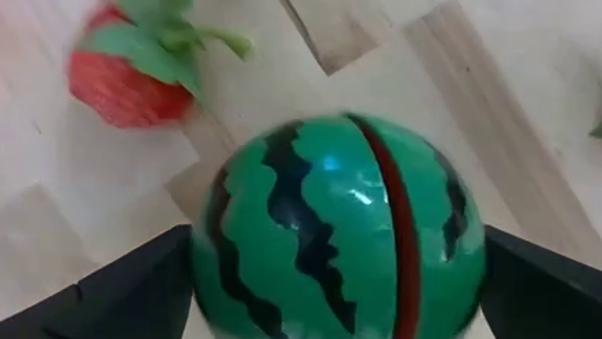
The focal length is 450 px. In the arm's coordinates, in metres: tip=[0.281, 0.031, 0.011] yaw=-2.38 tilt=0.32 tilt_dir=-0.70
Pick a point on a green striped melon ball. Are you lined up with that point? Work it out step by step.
Green striped melon ball: pixel (337, 259)
Going straight down, the gripper lands at: (345, 241)
Gap right in the picture ≈ -0.004 m
Gap up in the picture ≈ 0.003 m
Picture right, in the arm's axes = (cos(yaw), sin(yaw)) = (cos(-2.38), sin(-2.38)) = (-0.724, -0.690)
Picture up, in the arm's axes = (-sin(yaw), cos(yaw)) = (0.690, -0.724)
Move = gap right × picture right + gap up × picture up = -0.004 × (-0.724, -0.690) + 0.003 × (0.690, -0.724) = (0.005, 0.001) m
Target = tip + move = (0.281, 0.031) + (0.005, 0.001) = (0.286, 0.032) m
Distance to move = √(0.005² + 0.001²) = 0.005 m
Lined up (within 0.02 m)? 0.005 < 0.02, so yes
